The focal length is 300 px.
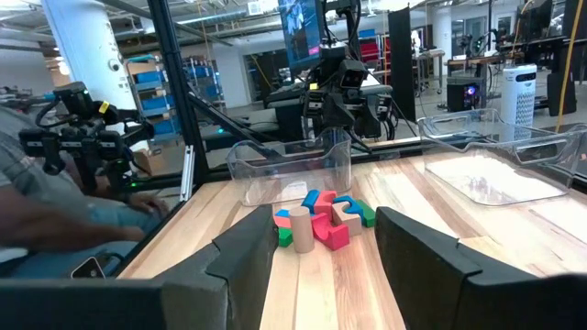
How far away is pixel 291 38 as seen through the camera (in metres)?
1.08

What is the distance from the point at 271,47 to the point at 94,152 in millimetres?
3635

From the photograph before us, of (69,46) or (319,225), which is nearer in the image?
(319,225)

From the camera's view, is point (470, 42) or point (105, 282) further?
point (470, 42)

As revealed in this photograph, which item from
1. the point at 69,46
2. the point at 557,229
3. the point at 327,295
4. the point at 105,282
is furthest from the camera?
the point at 69,46

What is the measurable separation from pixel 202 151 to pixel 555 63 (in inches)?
157.70

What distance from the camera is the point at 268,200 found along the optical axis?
58.7cm

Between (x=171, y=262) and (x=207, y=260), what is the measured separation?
41.2cm

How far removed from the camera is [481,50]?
151.38 inches

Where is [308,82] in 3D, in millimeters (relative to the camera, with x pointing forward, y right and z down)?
(595, 21, -168)

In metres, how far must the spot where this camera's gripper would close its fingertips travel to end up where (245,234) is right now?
0.04

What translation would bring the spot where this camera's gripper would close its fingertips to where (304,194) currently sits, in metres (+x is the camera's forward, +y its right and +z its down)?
(0.471, 0.003, 0.036)

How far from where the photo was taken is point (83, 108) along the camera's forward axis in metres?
0.68

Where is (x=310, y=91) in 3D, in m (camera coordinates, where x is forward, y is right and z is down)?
(0.574, 0.024, -0.146)

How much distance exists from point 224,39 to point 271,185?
3.96m

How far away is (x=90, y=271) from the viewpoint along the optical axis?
1.319 feet

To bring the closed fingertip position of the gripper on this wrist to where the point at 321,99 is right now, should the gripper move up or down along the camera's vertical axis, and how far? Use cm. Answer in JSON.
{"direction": "up", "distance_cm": 15.0}

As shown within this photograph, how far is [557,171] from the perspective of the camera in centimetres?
46.6

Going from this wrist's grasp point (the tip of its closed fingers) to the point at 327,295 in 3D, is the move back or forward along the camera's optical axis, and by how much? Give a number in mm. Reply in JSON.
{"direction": "forward", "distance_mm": 218}

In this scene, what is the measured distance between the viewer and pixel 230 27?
4.03 meters

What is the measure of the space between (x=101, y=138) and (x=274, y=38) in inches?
143.56

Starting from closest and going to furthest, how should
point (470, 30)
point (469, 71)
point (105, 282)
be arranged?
1. point (105, 282)
2. point (469, 71)
3. point (470, 30)

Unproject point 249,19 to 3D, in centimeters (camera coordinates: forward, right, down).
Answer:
(402.3, -65.9, -200.5)

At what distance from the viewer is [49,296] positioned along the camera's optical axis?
3.6 centimetres

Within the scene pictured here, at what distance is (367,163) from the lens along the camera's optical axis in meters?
0.71

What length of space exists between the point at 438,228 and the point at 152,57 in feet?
14.14

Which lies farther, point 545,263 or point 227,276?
point 545,263
